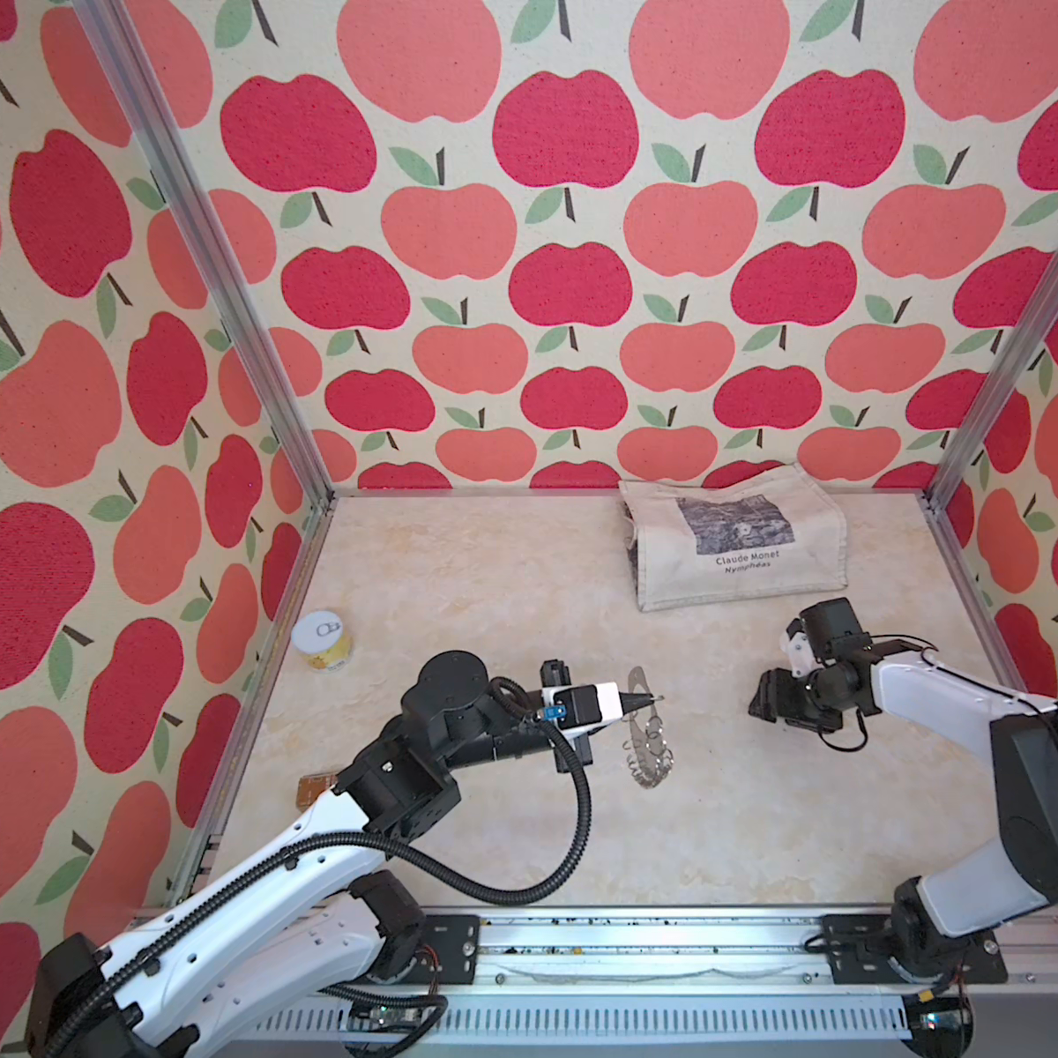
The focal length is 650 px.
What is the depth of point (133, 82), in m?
0.751
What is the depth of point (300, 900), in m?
0.483
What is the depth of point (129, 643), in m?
0.767
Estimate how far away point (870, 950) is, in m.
0.743
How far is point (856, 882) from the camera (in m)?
0.802
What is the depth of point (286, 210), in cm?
89.5
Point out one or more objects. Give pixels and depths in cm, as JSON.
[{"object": "aluminium base rail", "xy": [516, 949], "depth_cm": 76.6}, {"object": "yellow tin can", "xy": [322, 637], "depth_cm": 97.1}]
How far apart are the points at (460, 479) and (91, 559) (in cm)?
65.5
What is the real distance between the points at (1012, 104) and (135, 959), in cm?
122.3
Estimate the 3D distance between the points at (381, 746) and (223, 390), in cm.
68.5
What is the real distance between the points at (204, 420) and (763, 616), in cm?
89.1
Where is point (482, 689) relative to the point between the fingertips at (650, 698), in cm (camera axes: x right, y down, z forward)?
-14.4, -3.3, -11.6
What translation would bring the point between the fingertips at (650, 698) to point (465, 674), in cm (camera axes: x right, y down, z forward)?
-16.1, -4.3, -10.6
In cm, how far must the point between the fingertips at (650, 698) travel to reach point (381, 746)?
25.2
